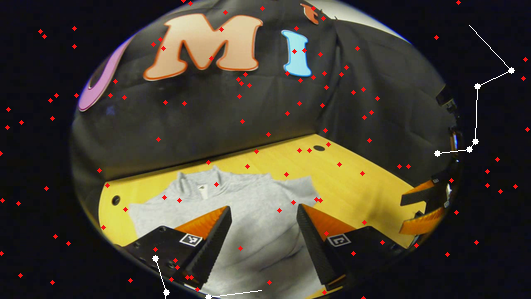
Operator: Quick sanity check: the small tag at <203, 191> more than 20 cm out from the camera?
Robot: yes
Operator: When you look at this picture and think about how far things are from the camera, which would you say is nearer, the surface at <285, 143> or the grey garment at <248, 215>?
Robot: grey garment at <248, 215>
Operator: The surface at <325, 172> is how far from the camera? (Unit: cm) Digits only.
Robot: 40.8
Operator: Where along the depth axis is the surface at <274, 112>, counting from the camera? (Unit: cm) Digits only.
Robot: 46.5
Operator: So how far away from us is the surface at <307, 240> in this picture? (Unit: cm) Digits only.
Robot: 8.8
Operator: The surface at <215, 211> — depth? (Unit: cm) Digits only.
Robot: 12.4
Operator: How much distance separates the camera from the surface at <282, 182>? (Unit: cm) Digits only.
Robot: 36.2
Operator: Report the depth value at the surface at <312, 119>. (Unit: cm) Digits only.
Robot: 59.4
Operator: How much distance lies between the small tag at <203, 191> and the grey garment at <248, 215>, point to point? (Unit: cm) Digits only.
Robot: 15.1
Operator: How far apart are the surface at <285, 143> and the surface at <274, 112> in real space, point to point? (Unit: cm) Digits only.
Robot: 18.0
